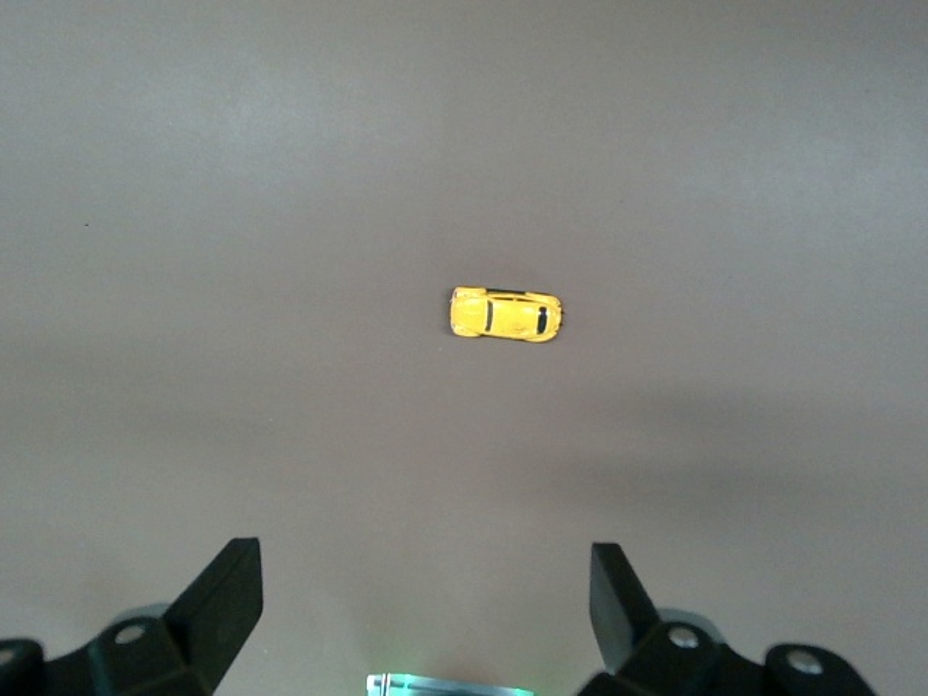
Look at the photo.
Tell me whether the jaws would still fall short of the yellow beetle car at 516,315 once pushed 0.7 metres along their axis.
no
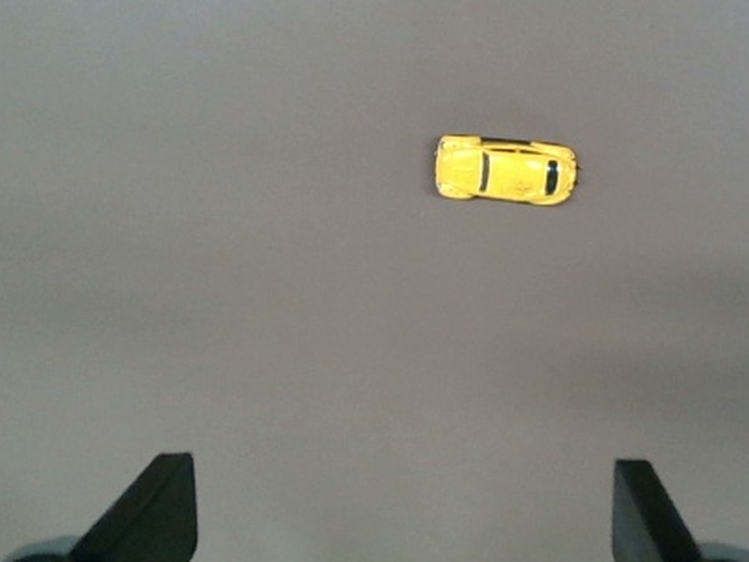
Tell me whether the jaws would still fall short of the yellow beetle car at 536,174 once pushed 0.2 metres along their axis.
yes
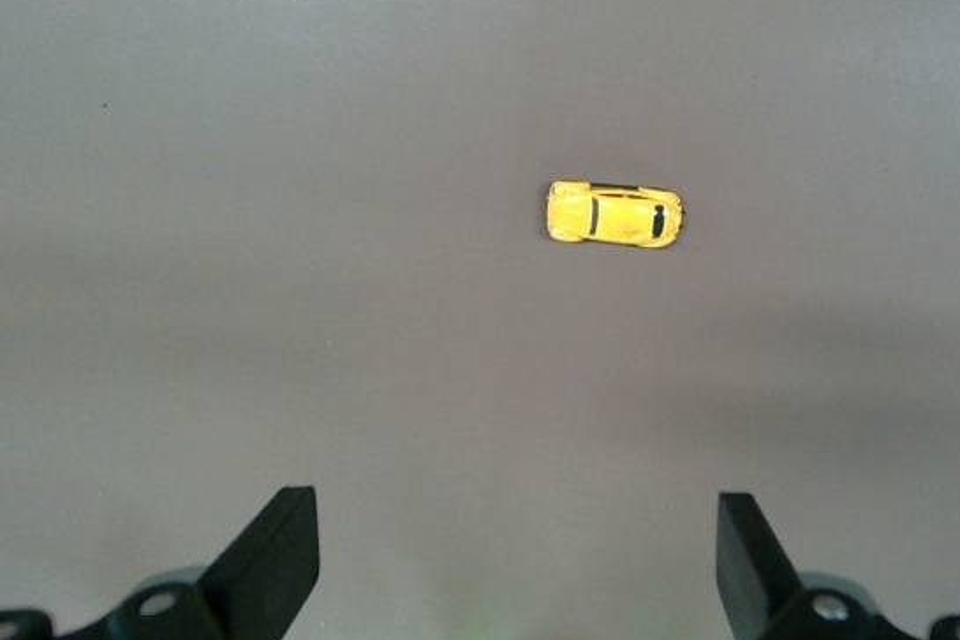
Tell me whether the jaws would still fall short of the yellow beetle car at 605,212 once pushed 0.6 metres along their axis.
no
